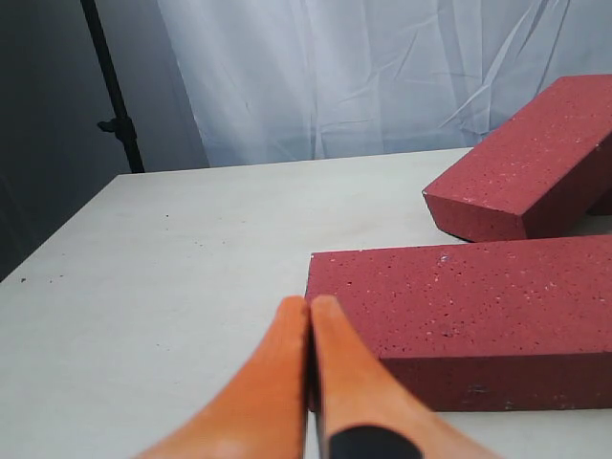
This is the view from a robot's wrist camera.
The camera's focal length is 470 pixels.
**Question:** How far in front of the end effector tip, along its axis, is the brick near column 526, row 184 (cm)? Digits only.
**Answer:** 29.3

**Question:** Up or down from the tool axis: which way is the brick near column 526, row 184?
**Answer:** down

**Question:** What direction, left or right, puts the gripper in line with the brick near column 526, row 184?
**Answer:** right

